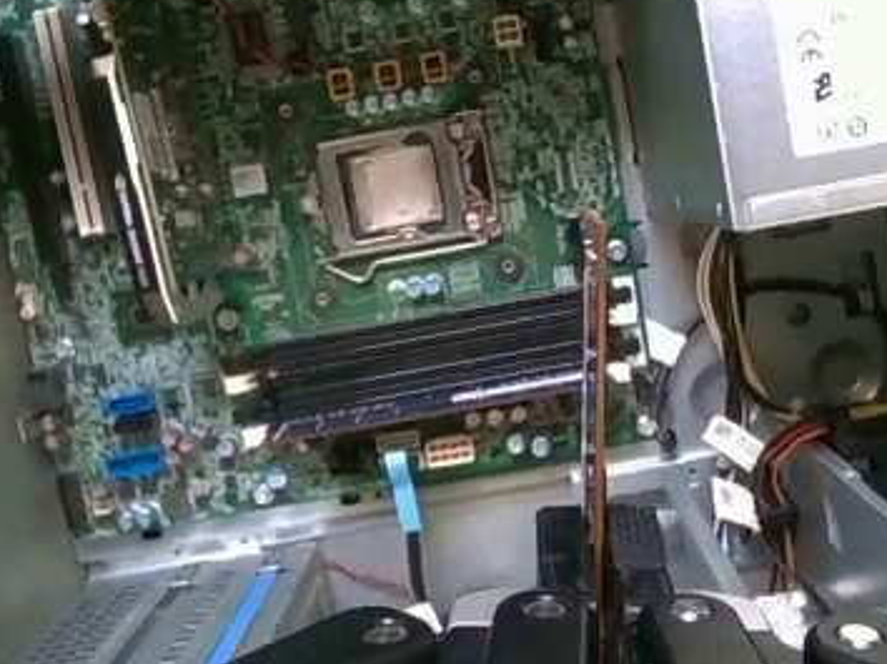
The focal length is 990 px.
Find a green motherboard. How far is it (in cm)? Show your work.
Location: (362, 101)
Edge pixels: (1, 216), (613, 110)
Size in the image = sqrt((613 - 1)**2 + (216 - 110)**2) = 621 px
Real size ~ 24.5 cm
Depth = focal length * real size / size in the image = 990 * 24.5 / 621 = 39.1 cm
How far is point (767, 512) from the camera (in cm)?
39.0
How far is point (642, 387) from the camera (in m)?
0.40
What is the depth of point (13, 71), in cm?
37.6
